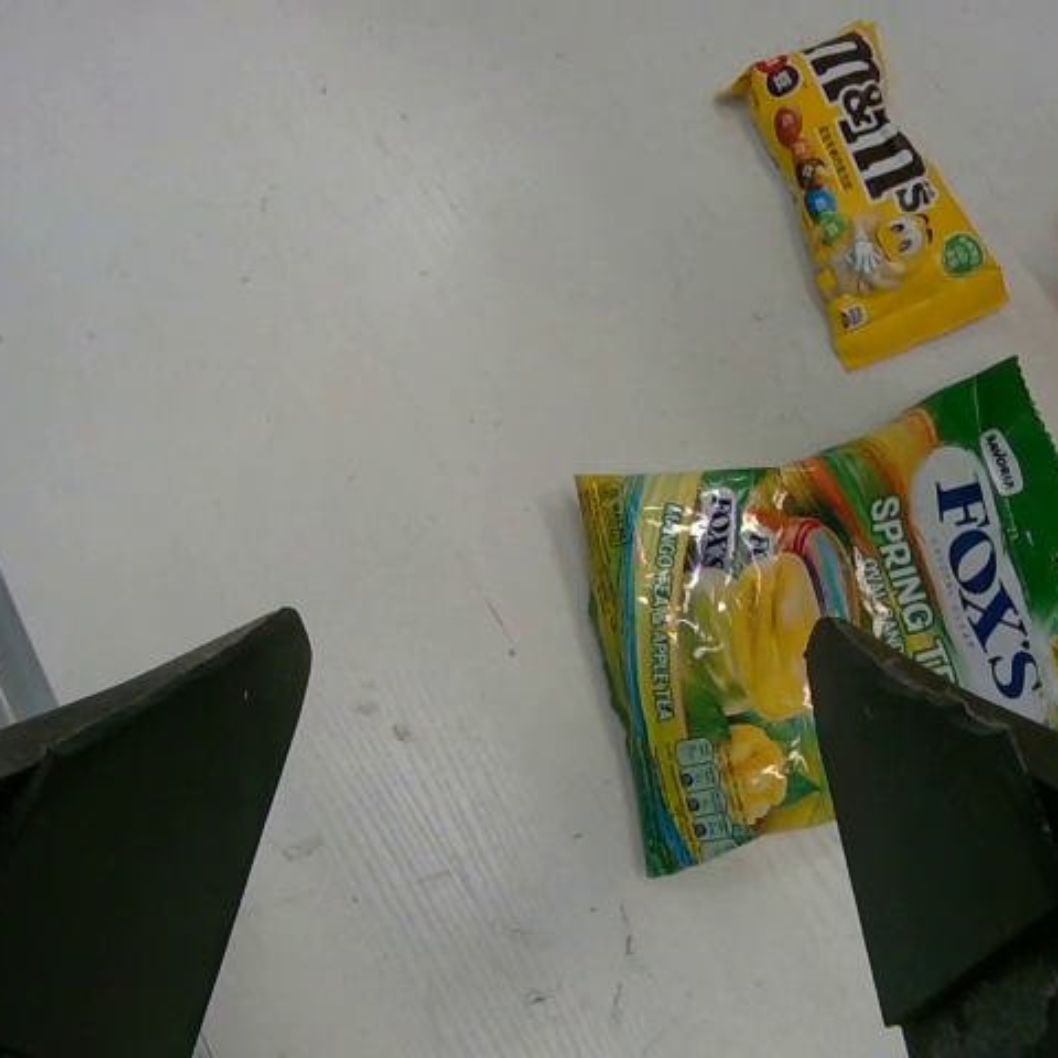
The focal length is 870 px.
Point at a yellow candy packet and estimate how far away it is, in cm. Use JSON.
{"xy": [907, 274], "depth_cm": 31.1}
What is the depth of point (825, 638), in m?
0.144
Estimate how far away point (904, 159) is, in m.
0.311
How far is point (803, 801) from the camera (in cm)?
27.2
